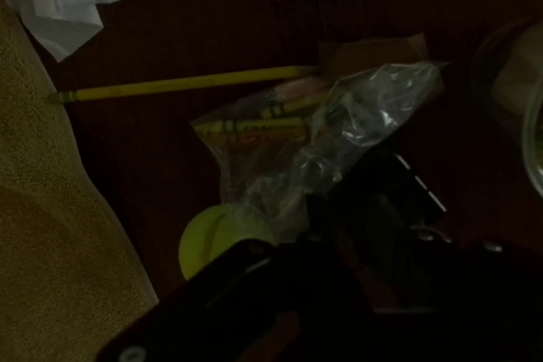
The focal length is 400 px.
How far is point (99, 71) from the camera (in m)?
0.26
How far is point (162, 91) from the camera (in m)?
0.26
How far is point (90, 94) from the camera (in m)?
0.26
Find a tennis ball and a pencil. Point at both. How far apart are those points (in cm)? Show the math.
Tennis ball: at (208, 236), depth ≈ 25.1 cm
Pencil: at (181, 85), depth ≈ 26.0 cm
Offset across the image ≈ 9.9 cm
Depth offset = 26.0 - 25.1 = 0.9 cm
Distance = √(offset across the image² + depth offset²) = √(9.9² + 0.9²) = 9.9 cm
